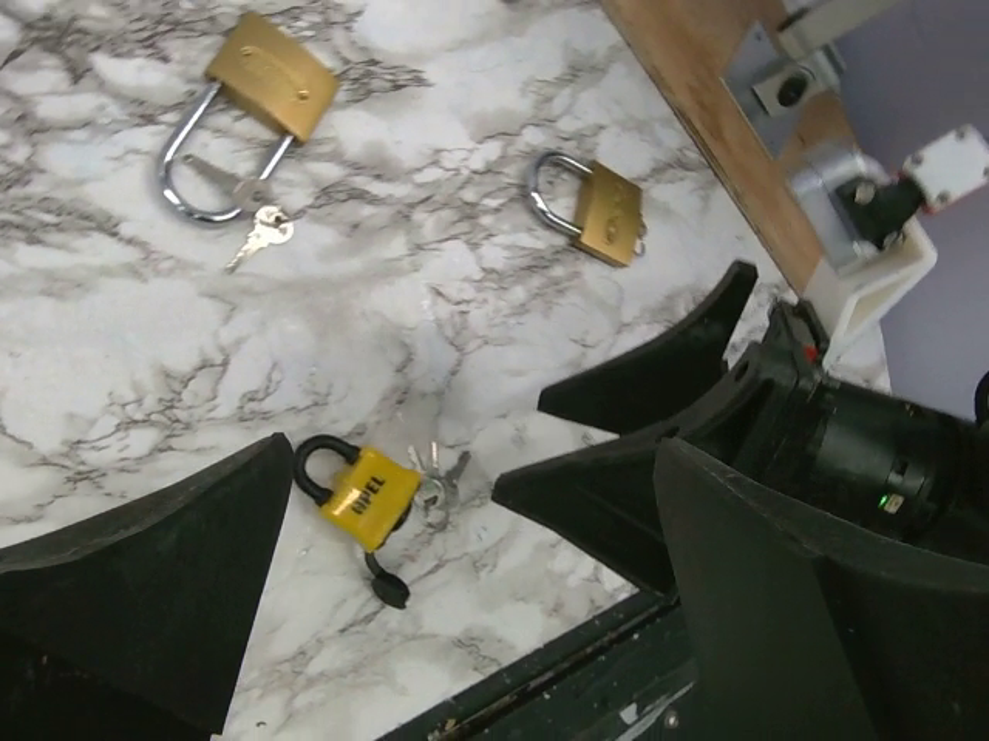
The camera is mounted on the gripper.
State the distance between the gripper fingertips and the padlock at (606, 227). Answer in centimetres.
approx 33.2 cm

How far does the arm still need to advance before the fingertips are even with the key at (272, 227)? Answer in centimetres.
Estimated 18.7 cm.

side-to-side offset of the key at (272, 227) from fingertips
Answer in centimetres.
Around 11.4 cm left.

